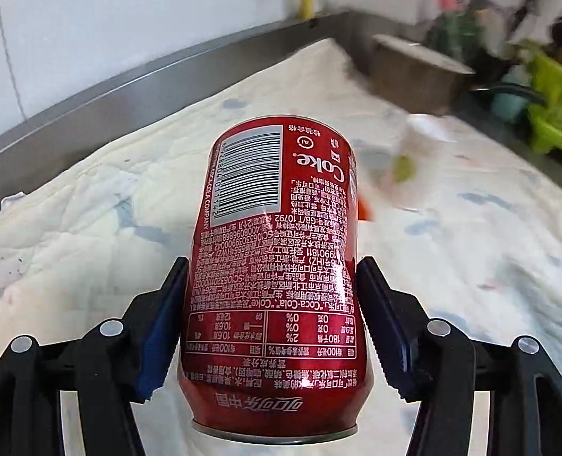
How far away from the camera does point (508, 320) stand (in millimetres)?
242

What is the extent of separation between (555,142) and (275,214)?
0.645 m

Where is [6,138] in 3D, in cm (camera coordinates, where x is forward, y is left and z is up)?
(17.4, 20.7, 5.8)

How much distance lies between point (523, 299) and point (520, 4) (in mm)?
741

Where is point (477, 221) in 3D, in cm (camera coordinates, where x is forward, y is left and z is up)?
(32.6, -22.4, 0.1)

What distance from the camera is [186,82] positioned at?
0.302 m

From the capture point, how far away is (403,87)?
1.522 ft

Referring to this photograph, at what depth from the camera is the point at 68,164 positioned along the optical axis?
8.90 inches

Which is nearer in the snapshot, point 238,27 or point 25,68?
point 25,68

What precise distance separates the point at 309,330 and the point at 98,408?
0.185ft

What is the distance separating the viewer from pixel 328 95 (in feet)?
1.605

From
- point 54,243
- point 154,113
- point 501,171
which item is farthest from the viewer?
point 501,171

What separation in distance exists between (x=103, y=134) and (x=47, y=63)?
0.267ft

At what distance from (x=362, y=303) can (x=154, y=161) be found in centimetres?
26.7

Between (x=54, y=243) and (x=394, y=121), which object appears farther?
(x=394, y=121)

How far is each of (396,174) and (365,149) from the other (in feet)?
0.314

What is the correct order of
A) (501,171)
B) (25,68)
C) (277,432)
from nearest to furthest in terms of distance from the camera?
(277,432) < (25,68) < (501,171)

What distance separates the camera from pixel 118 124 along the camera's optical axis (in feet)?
0.833

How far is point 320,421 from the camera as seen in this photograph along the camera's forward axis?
7.9 centimetres

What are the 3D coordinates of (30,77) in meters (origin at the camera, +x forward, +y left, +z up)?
(0.177, 0.194, 0.107)

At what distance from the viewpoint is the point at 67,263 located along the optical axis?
0.233 meters

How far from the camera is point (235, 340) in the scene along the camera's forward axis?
0.279 ft

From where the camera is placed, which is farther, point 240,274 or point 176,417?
point 176,417
